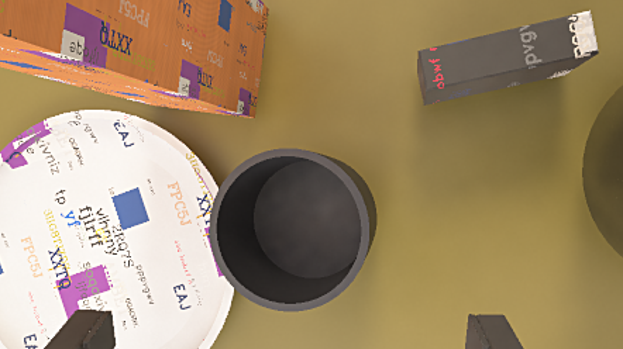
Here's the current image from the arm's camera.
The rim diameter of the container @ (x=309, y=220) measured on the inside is 5.6 cm.
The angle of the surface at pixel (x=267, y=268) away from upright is 2 deg.
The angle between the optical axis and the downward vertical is 11 deg.
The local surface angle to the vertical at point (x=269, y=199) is 90 deg.
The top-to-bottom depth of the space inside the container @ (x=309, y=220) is 4.7 cm.
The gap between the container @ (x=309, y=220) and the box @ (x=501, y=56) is 4.2 cm.
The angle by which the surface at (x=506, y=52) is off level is 0 deg.
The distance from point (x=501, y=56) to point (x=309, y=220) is 11.0 cm.
